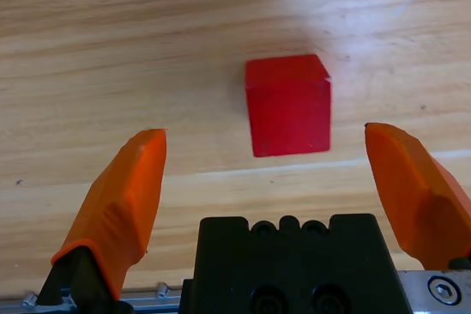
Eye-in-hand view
Tell me how wide the red cube at (289, 88) is. Give it in mm. No need to be exact. Leave out the unit.
38
Along whichever side is longest, how long is the red cube at (289, 88) in mm? No need to be exact. Leave out the unit.
54
Find the distance between the red cube at (289, 88) and the camera. Give it in mm. No need to be exact. Leave out the unit.
153
